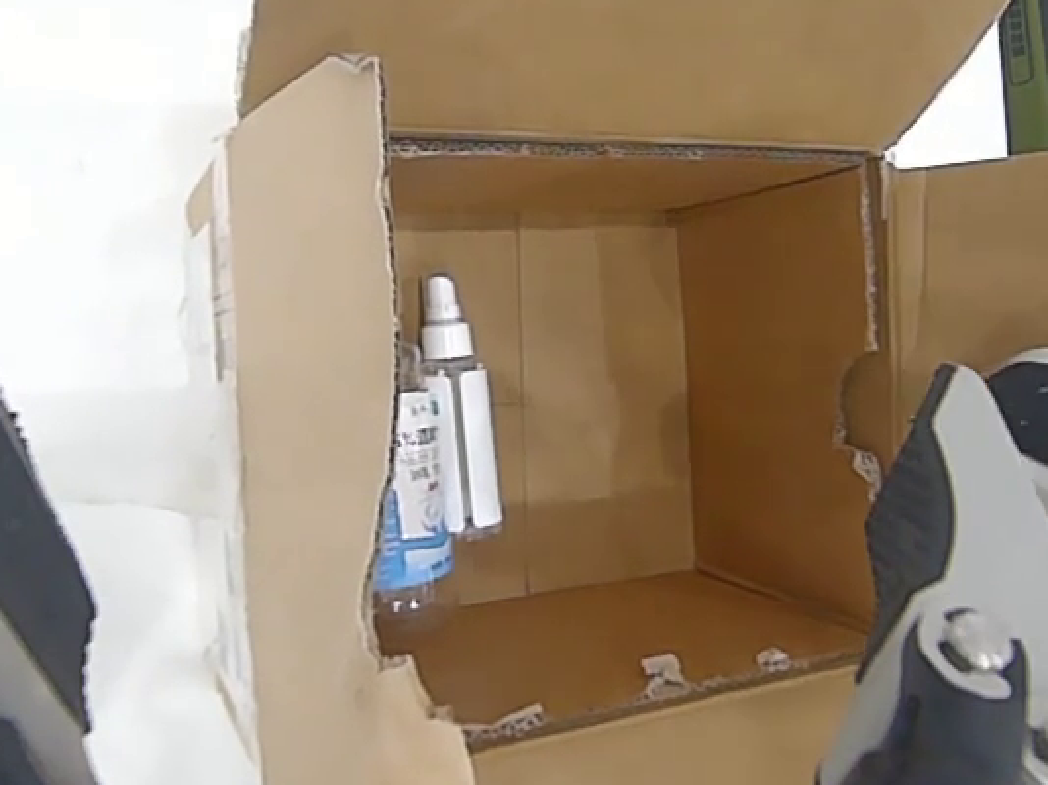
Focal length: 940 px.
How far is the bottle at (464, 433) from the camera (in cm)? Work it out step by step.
Actual size ≈ 13.8 cm
Edge pixels: (437, 276), (482, 535)
Size in pixels = √((482 - 437)² + (535 - 276)²) = 263 px
Depth = focal length · actual size / size in pixels = 940 · 13.8 / 263 = 49.3 cm
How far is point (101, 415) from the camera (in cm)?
45.9
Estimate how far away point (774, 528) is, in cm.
51.0
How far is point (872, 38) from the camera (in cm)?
37.4
